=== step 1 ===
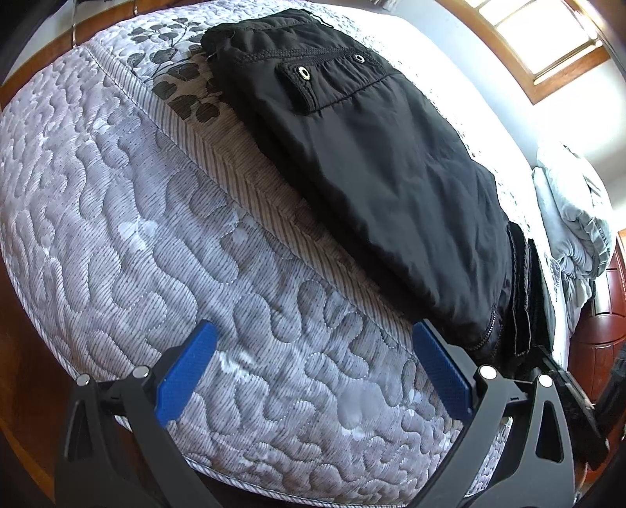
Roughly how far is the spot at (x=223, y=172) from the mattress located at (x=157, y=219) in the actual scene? roughly 6.4 cm
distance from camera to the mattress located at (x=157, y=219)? roughly 14.1 cm
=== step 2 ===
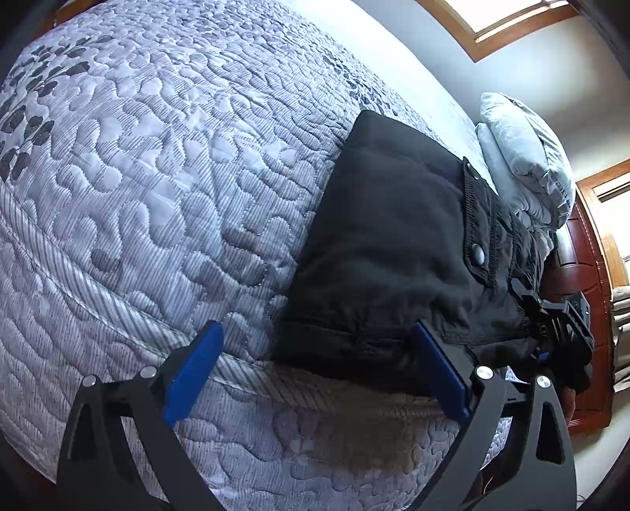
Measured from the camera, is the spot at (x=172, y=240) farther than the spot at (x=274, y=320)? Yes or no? no
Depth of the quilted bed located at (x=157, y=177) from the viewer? roughly 11.0 cm
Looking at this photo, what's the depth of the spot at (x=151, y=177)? roughly 10.8 cm
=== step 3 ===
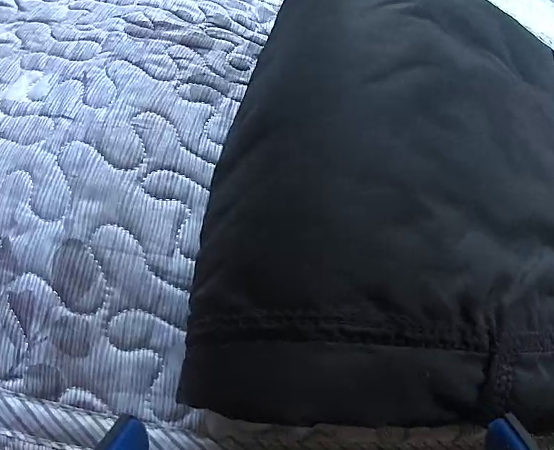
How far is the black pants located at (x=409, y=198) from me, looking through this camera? roughly 12.3 cm
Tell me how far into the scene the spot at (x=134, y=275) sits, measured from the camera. roughly 15.8 cm
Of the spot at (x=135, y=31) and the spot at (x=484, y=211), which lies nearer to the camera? the spot at (x=484, y=211)
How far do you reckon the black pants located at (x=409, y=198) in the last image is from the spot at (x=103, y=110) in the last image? roughly 15.2 cm
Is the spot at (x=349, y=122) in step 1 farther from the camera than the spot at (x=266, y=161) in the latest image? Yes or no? yes
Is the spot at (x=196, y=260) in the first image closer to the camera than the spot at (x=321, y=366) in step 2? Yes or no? no
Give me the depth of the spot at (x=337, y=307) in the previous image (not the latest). roughly 12.3 cm
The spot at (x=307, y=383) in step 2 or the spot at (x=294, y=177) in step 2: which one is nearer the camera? the spot at (x=307, y=383) in step 2
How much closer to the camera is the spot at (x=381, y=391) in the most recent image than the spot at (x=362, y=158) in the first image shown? 7.8 cm
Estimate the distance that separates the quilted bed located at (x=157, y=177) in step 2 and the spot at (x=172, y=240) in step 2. roughly 3.9 cm
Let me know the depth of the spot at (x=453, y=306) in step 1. roughly 19.3 cm
